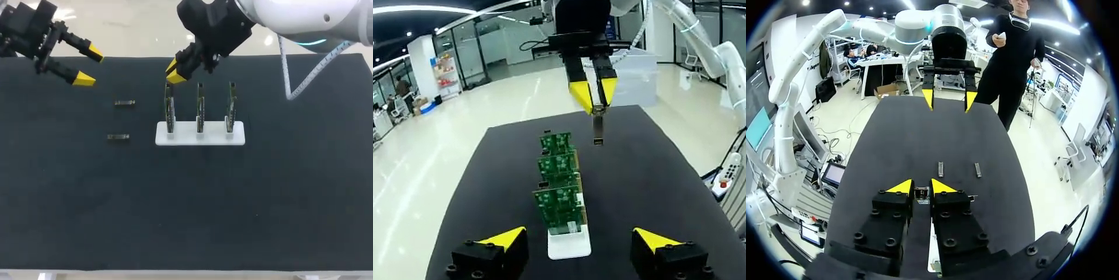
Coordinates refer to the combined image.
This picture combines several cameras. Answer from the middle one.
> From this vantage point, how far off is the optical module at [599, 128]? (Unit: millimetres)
228 millimetres
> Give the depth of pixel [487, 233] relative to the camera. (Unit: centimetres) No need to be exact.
38 centimetres
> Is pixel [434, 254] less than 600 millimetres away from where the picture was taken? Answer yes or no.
yes
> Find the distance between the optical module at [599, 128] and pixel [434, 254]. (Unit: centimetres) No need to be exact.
46 centimetres
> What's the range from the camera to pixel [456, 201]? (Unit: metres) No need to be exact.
0.48 metres
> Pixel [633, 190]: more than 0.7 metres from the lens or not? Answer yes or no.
no
